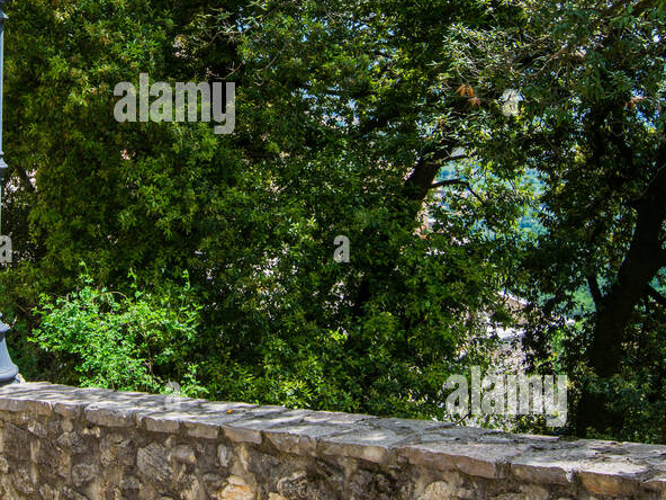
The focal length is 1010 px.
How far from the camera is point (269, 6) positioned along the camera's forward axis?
10.4 meters

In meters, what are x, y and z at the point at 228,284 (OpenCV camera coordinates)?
(-1.04, 0.34, 10.14)

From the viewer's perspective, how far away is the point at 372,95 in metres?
11.3

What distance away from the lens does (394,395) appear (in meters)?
10.0

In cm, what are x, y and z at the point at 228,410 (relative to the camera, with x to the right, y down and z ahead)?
(-54, 82, 530)

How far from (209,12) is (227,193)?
213cm

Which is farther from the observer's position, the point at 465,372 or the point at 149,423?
the point at 465,372

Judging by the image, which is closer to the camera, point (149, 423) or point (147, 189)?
point (149, 423)

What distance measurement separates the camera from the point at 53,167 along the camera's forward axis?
10.0 meters

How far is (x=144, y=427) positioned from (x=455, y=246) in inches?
245

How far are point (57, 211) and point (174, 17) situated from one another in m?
2.47

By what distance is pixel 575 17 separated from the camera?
22.6 ft

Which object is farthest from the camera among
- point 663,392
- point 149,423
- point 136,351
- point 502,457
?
point 663,392

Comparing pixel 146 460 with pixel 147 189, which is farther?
pixel 147 189

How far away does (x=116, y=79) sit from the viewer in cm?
959

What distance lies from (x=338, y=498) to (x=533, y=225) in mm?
8471

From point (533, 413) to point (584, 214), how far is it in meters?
2.44

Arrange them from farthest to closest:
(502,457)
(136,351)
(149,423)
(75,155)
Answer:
(75,155) > (136,351) > (149,423) > (502,457)

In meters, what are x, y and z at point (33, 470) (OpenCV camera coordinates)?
(-1.76, 1.29, 5.88)

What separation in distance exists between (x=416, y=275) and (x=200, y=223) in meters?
2.27

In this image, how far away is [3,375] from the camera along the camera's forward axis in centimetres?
633

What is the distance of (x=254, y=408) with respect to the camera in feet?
17.8

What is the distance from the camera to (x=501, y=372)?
12.6 meters
